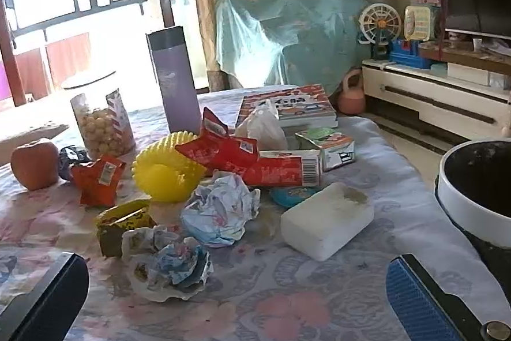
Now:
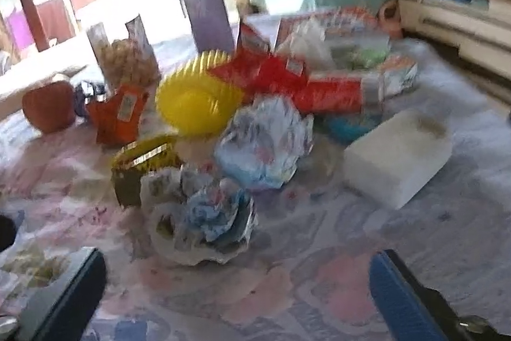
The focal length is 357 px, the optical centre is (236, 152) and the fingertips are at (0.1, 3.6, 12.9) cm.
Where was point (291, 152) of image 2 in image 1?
[240, 217]
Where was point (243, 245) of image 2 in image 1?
[201, 286]
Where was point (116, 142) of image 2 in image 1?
[97, 203]
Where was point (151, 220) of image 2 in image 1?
[129, 266]
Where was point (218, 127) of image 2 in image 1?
[183, 196]
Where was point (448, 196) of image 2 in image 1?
[367, 249]
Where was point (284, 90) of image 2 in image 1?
[237, 167]
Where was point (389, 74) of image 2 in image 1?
[328, 151]
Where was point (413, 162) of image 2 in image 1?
[336, 224]
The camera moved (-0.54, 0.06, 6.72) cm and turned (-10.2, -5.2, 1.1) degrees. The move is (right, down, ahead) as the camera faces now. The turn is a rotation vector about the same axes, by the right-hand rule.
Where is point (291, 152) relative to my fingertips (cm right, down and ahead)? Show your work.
In image 1: (240, 217)
Lens distortion: small
Without the rotation = (240, 217) rotated by (10.2, 5.2, -1.1) degrees = (273, 152)
Disparity in x = 273 - 291 = -18 px
Pixels from centre = 273 - 236 = 37 px
Depth = (focal length * move right - pixels from centre * move ahead) / disparity = (357 * (-0.54) - 37 * 6.72) / (-18) = (-192.78 - 248.64) / (-18) = -441.42 / (-18) = 24.5 cm
Right of the camera = (x - centre x) * depth / focal length = (291 - 236) * 24.5 / 357 = 3.8 cm
Down from the camera = (y - centre y) * depth / focal length = (152 - 152) * 24.5 / 357 = 0.0 cm
From the fingertips = (right, down, depth) - fingertips = (3.8, 0.0, 24.5) - (0.1, 3.6, 12.9) = (3.7, -3.6, 11.6) cm
Is that point where the fingertips would close? no
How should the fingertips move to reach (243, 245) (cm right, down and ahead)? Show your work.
In image 1: (201, 286)
Lens distortion: too large to triangulate
Depth by eye: about 20.3 cm
Right of the camera = (x - centre x) * depth / focal length = (243 - 236) * 20.3 / 357 = 0.4 cm
Down from the camera = (y - centre y) * depth / focal length = (245 - 152) * 20.3 / 357 = 5.3 cm
From the fingertips = (right, down, depth) - fingertips = (0.4, 5.3, 20.3) - (0.1, 3.6, 12.9) = (0.3, 1.7, 7.4) cm
Is that point where the fingertips would close? no
